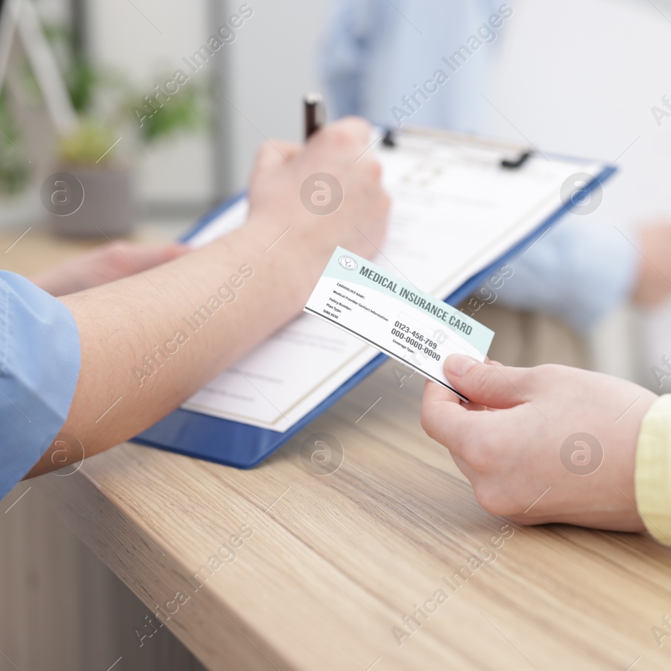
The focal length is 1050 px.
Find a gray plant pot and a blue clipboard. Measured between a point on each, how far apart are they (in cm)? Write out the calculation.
Gray plant pot: pixel (89, 201), depth ≈ 118.2 cm
Blue clipboard: pixel (266, 442), depth ≈ 54.9 cm
Offset across the image ≈ 37.0 cm
Depth offset = 118.2 - 54.9 = 63.3 cm
Distance = √(offset across the image² + depth offset²) = √(37.0² + 63.3²) = 73.3 cm
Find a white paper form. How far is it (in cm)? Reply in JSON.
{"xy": [416, 249], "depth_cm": 63.8}
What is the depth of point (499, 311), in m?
0.930
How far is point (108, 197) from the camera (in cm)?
120.2
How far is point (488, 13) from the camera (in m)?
0.997
